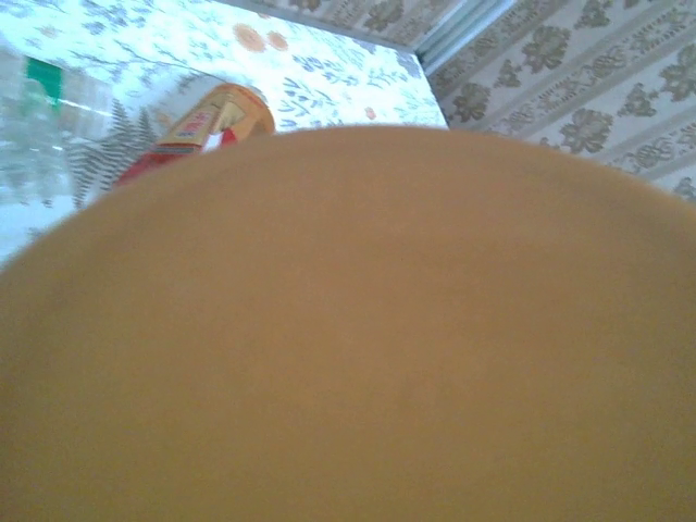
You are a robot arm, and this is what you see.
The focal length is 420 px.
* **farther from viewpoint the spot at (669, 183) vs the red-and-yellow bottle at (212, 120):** spot at (669, 183)
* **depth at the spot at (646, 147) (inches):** 22
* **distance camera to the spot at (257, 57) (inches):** 18
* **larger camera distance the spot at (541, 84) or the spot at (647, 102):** spot at (541, 84)
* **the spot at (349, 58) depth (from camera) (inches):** 22
